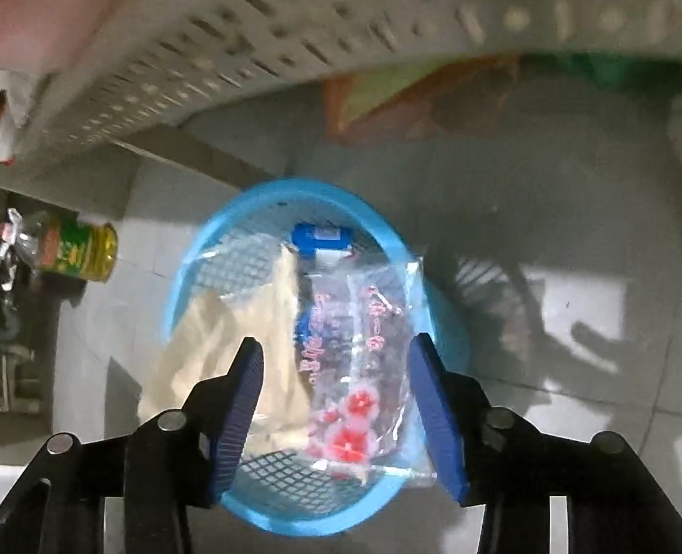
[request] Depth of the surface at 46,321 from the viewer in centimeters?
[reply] 118.5 cm
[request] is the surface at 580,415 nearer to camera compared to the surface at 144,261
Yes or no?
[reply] yes
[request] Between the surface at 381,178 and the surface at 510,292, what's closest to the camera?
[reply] the surface at 510,292
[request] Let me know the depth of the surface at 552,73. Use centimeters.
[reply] 33.9 cm
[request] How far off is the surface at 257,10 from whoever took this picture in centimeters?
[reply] 9.5 cm
